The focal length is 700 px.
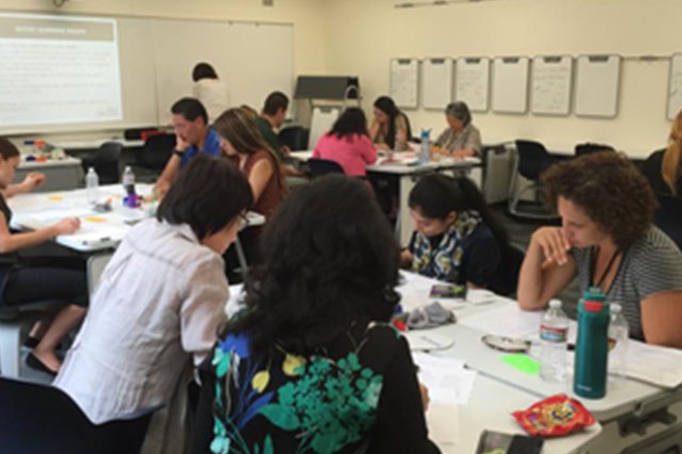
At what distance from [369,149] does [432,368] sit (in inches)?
158

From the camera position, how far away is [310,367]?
123 centimetres

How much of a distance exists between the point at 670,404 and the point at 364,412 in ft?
3.46

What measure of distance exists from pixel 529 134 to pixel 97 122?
4851 mm

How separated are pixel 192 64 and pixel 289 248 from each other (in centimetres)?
779

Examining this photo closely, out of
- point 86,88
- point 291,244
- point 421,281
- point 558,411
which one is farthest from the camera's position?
point 86,88

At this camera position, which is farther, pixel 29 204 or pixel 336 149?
pixel 336 149

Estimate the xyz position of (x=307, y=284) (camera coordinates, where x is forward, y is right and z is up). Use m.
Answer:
(1.24, -0.06, -0.10)

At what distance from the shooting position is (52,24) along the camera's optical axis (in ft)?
24.3

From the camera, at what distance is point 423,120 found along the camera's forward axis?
29.1ft

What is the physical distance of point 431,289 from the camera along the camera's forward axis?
8.55 feet

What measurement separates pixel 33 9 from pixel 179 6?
1.73 m

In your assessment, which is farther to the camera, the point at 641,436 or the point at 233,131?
the point at 233,131

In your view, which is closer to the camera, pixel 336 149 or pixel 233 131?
pixel 233 131

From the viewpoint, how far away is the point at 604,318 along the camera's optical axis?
5.46ft

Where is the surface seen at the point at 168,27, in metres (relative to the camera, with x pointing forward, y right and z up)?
(8.32, -2.04, 2.36)

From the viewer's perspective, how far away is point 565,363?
1.91 metres

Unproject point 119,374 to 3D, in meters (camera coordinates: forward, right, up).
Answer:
(1.87, -0.59, -0.39)

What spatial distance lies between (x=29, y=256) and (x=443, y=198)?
242 centimetres

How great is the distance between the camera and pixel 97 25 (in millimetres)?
7731

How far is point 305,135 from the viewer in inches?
342

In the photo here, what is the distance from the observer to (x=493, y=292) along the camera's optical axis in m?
2.84

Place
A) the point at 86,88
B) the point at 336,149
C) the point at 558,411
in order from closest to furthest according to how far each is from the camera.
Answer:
1. the point at 558,411
2. the point at 336,149
3. the point at 86,88
